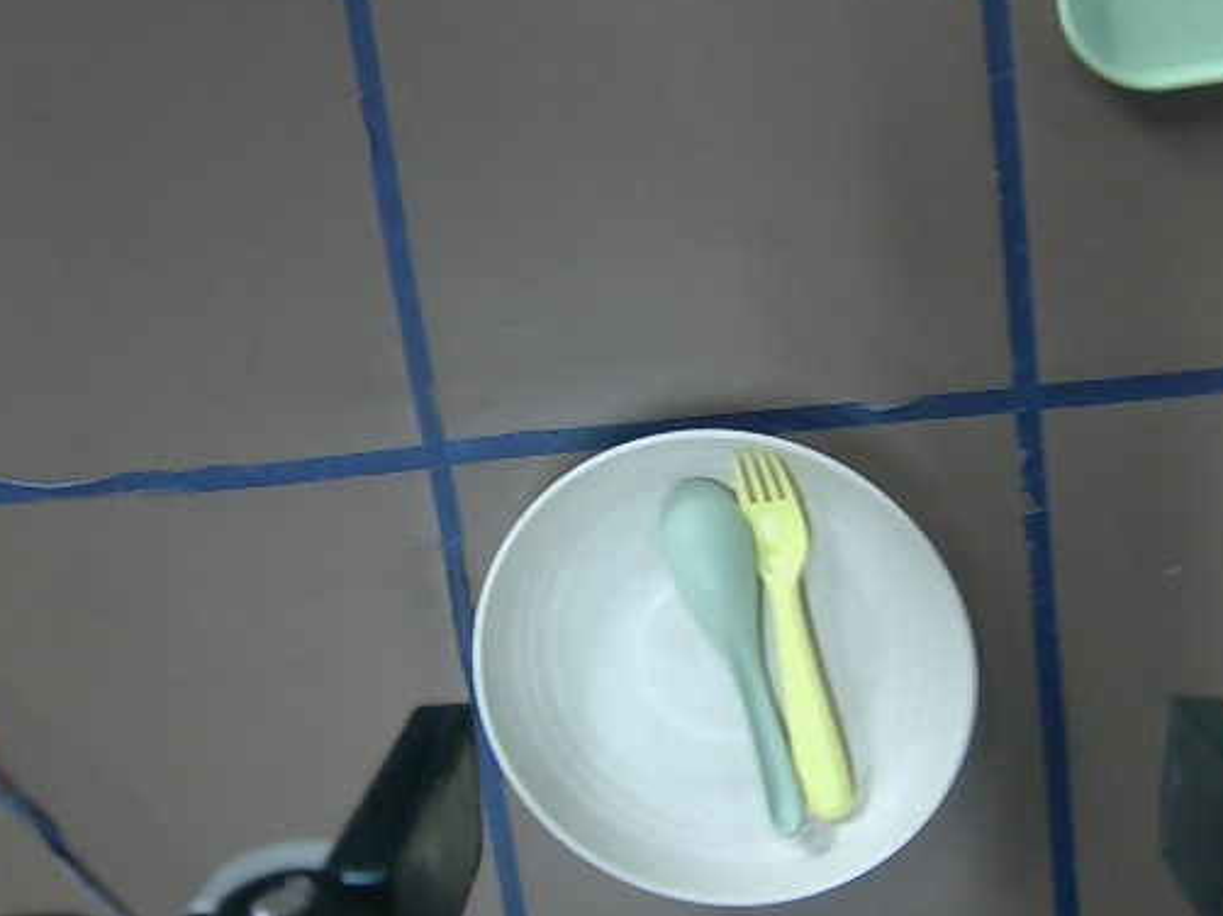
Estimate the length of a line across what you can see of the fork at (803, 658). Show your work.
True span ≈ 15.4 cm
Opposite edges: (760, 452), (837, 817)
Span in the image = √((837 - 760)² + (817 - 452)²) = 373 px
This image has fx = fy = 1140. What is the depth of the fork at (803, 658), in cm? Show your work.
Distance from the camera = focal length · true span / span in the image = 1140 · 15.4 / 373 = 47.1 cm
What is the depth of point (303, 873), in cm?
10.4
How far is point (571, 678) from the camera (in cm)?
48.3
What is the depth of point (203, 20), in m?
0.445
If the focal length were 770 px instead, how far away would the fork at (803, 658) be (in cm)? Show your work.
Distance from the camera = focal length · true span / span in the image = 770 · 15.4 / 373 = 31.8 cm
